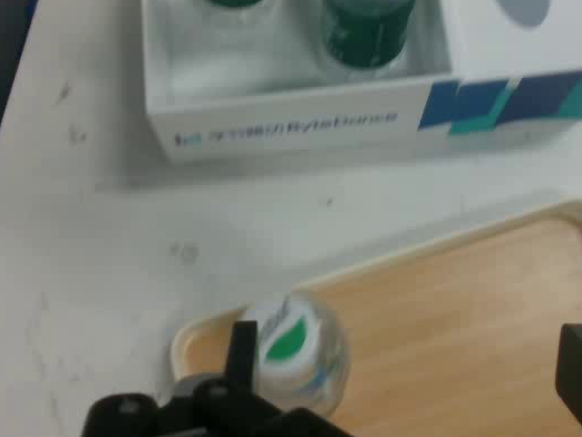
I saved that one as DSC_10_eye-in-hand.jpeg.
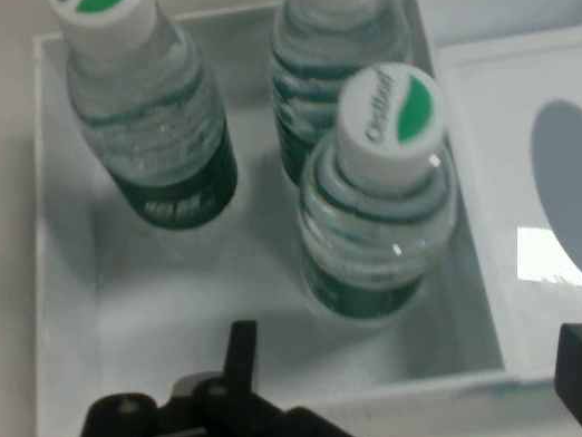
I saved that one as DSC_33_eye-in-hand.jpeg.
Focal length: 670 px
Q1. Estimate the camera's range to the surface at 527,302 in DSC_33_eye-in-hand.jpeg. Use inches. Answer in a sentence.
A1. Measured from the camera, the surface at 527,302 in DSC_33_eye-in-hand.jpeg is 11.6 in away.

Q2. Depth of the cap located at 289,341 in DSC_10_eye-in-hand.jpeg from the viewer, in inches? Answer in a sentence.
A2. The cap located at 289,341 in DSC_10_eye-in-hand.jpeg has a depth from the camera of 10.4 in.

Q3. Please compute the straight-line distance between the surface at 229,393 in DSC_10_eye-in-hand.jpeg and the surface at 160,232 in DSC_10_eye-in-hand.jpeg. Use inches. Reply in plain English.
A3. Straight-line distance, the surface at 229,393 in DSC_10_eye-in-hand.jpeg to the surface at 160,232 in DSC_10_eye-in-hand.jpeg: 14.0 in.

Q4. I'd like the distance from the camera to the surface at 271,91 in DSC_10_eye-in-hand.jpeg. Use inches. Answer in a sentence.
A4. The camera sees the surface at 271,91 in DSC_10_eye-in-hand.jpeg at a depth of 20.0 in.

